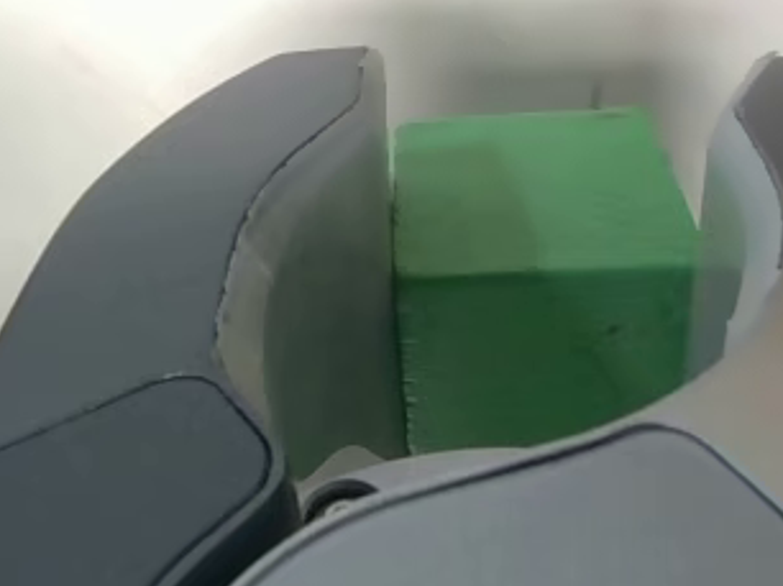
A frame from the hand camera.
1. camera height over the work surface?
It's 19.5 centimetres up.
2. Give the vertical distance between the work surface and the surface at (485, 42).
Its height is 0.0 centimetres.
